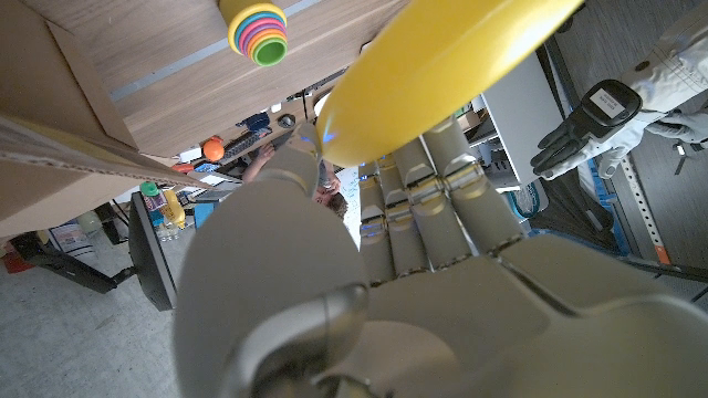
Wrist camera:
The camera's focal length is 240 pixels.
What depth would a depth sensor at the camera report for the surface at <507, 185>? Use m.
1.697 m.
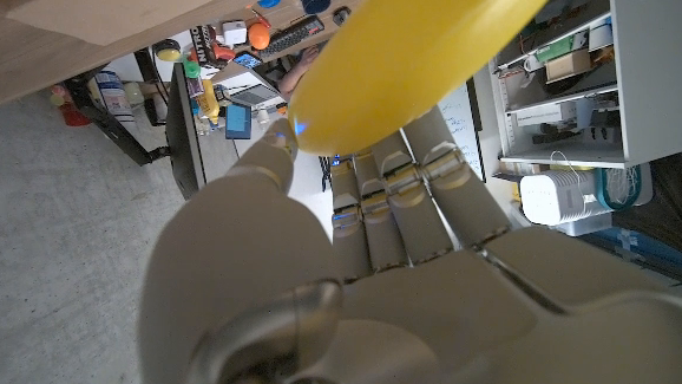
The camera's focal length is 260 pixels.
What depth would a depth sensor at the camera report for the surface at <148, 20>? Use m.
0.317 m.
